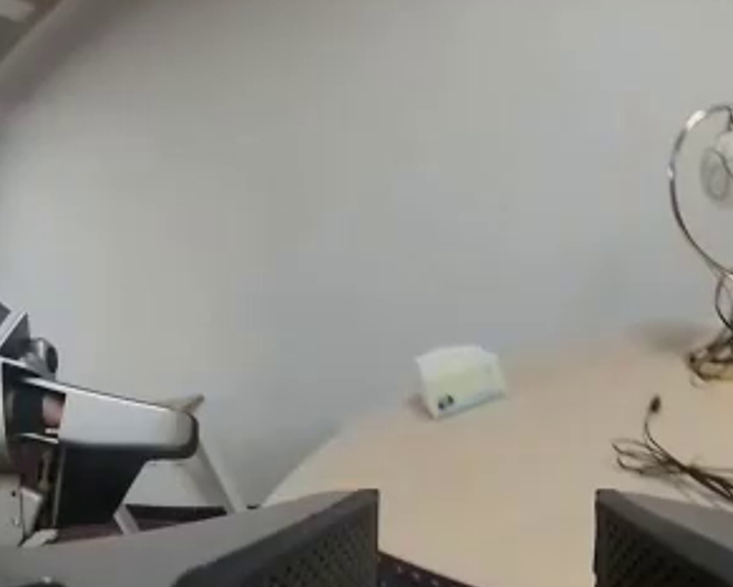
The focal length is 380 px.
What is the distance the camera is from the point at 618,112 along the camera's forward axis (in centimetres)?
94.4

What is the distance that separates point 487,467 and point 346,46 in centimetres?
129.0

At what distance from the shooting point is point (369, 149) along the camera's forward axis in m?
1.205

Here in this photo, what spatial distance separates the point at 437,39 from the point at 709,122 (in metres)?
0.952

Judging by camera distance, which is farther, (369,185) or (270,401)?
(270,401)

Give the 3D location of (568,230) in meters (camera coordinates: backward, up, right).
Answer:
(-1.064, 0.205, 0.622)

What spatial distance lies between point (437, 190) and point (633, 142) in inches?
25.94

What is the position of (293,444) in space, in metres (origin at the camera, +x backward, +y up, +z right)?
(-1.518, -0.599, -0.311)

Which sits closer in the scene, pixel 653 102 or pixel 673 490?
pixel 673 490

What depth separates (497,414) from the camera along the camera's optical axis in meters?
0.548

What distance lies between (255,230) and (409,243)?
55.2cm

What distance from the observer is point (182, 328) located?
1.560 metres

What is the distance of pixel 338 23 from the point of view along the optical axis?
1.160m

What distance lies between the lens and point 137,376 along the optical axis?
5.593 feet

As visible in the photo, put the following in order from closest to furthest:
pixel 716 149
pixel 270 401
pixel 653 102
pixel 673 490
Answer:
1. pixel 673 490
2. pixel 716 149
3. pixel 653 102
4. pixel 270 401

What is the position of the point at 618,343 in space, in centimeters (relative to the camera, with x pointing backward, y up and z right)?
(-64.0, -10.4, 49.6)

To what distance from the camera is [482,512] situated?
35.4 cm

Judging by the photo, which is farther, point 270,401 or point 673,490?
point 270,401

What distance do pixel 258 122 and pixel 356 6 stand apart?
511 mm

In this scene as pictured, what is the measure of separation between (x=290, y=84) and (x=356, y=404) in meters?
1.144

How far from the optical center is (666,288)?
39.14 inches

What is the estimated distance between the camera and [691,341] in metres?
0.526

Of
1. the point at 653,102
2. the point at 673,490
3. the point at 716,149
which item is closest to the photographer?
the point at 673,490
